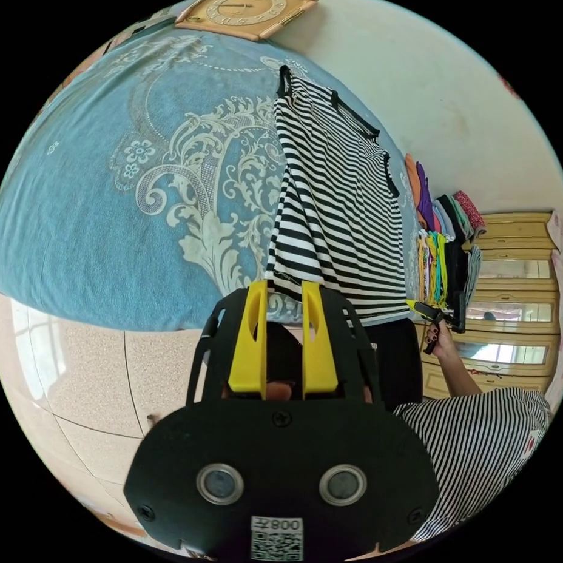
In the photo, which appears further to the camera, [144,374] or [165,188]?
[144,374]

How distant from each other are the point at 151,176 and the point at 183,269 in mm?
170

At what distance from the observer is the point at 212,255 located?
0.843 ft

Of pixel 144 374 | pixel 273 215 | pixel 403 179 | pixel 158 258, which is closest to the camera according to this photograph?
pixel 158 258

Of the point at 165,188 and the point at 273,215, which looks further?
the point at 273,215

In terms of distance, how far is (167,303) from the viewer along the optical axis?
21.8 centimetres

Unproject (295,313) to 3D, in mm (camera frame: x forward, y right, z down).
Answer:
(341, 28, 64)

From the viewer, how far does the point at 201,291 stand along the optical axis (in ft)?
0.796

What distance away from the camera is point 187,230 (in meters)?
0.237

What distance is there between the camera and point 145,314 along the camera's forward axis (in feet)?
0.676

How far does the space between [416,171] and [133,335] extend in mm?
2364

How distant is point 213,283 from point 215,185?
6.85 inches

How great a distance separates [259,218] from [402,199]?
1.032m

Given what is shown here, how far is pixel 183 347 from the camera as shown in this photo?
0.914m

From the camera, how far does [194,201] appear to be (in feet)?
0.800

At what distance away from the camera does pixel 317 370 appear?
0.217 ft

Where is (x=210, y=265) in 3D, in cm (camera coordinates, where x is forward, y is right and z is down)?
(25.4, -11.2, -2.6)

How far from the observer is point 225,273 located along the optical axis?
10.45 inches

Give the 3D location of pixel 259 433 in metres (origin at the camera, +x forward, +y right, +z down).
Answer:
(0.041, -0.007, 0.048)

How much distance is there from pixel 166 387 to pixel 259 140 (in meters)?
1.333

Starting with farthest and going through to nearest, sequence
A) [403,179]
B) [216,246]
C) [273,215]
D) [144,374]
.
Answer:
[403,179] > [144,374] > [273,215] > [216,246]

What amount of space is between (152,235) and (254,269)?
0.176 metres

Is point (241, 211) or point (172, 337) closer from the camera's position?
point (241, 211)
